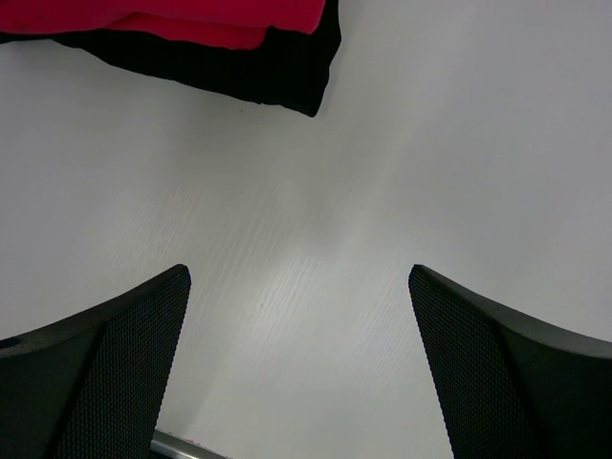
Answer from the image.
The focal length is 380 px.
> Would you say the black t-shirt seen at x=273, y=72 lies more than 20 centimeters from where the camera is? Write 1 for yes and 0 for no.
1
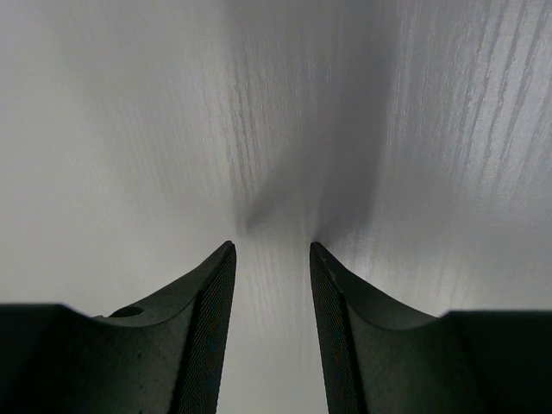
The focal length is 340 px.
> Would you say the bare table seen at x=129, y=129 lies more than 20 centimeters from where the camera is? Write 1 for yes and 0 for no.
0
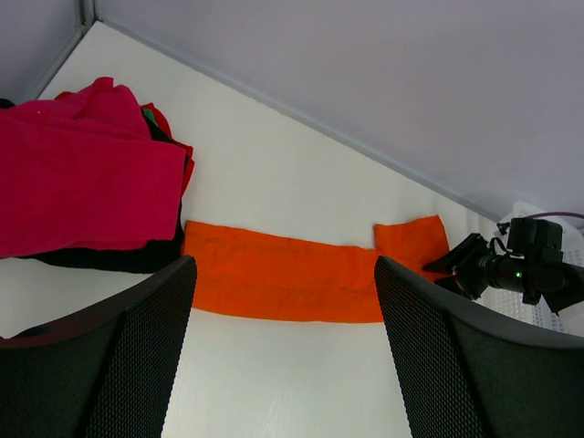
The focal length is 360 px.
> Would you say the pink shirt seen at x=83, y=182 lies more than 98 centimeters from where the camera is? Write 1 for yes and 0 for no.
0
